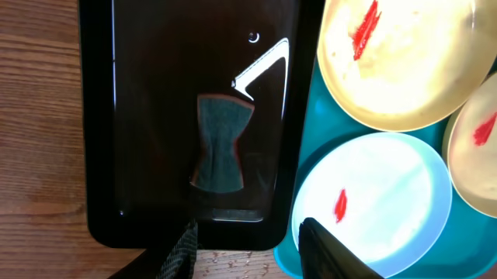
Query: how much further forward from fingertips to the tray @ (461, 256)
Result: 16.2 cm
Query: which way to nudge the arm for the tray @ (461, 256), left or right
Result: right
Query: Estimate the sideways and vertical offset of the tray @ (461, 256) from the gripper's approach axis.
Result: right by 28.5 cm, then down by 21.5 cm
